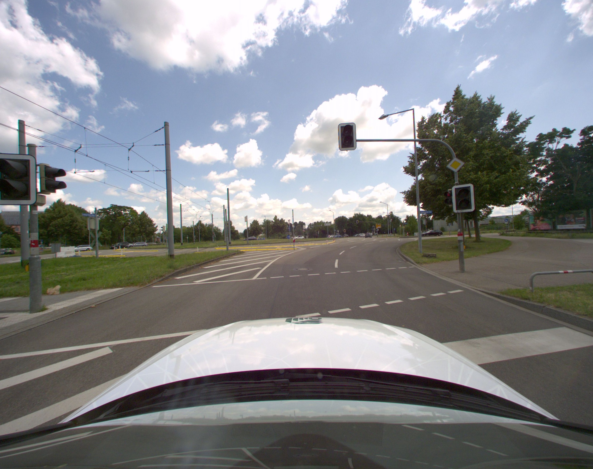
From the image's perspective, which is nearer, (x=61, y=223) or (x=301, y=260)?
(x=301, y=260)

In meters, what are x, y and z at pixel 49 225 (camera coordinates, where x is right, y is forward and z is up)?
(-57.50, 50.83, 1.81)

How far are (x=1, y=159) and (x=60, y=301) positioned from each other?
327cm

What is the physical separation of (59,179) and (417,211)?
1626cm

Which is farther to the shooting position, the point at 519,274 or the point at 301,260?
the point at 301,260

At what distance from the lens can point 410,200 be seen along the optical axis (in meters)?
19.5

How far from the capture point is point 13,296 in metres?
6.48

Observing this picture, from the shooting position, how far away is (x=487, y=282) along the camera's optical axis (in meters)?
6.47

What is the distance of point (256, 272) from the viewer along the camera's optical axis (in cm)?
889

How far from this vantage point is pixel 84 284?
282 inches

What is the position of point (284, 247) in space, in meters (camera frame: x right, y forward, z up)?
(-1.76, 24.09, -1.54)

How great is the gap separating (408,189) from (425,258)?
10.8m

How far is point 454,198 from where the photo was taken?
809 centimetres

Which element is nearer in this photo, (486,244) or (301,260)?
(301,260)

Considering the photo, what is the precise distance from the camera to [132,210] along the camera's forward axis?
239ft

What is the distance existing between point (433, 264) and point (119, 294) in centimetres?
1178

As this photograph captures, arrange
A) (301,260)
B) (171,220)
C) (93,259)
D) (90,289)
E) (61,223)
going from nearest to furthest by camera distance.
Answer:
(90,289), (301,260), (171,220), (93,259), (61,223)

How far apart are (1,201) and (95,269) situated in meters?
8.86

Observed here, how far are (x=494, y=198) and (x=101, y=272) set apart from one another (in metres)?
22.1

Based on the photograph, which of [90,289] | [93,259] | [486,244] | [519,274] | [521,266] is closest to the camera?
[90,289]

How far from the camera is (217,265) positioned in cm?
1101

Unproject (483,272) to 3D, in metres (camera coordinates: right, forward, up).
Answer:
(6.46, 7.86, -1.37)

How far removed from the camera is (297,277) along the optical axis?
25.4 feet
